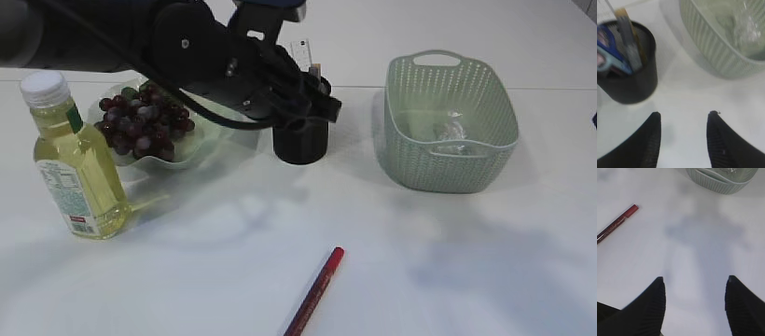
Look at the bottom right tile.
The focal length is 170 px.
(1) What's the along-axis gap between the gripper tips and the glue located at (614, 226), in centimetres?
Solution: Around 26.6 centimetres.
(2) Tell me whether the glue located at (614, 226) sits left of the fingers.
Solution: Yes.
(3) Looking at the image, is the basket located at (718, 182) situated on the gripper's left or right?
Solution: Right.
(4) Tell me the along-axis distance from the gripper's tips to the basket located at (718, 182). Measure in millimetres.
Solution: Around 255 millimetres.
